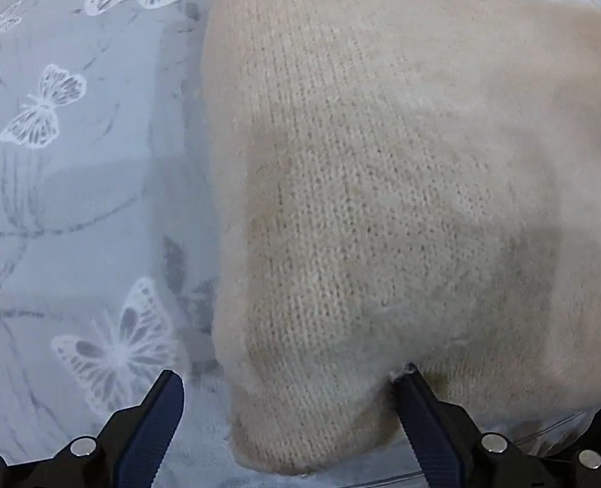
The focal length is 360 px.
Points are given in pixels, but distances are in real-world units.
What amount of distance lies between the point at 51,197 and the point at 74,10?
0.663 ft

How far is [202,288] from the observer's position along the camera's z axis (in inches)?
6.37

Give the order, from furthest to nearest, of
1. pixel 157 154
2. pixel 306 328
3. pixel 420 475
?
pixel 157 154 → pixel 420 475 → pixel 306 328

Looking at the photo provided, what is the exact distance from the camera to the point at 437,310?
0.343 feet

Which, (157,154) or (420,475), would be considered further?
(157,154)

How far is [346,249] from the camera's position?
0.100 meters

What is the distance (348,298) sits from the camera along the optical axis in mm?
98

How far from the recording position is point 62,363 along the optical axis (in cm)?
14.7

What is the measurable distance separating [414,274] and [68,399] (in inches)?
6.60

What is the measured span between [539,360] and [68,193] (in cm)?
24.5

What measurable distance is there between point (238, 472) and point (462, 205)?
14.7cm

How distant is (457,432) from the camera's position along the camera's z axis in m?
0.077

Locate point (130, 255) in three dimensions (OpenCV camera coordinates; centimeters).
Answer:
(-8.3, 0.4, 16.5)

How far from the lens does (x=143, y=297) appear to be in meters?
0.159

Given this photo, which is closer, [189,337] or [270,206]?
[270,206]

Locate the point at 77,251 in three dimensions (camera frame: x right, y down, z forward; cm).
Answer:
(-11.6, 0.1, 16.5)

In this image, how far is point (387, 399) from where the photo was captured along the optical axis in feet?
0.365

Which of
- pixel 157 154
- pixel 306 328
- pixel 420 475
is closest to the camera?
pixel 306 328

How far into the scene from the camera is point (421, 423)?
91mm

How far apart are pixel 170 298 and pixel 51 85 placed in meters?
0.190

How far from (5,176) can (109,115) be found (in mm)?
82

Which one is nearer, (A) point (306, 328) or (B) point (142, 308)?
(A) point (306, 328)

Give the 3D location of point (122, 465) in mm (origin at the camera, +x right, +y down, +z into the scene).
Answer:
(-40, 50, 64)
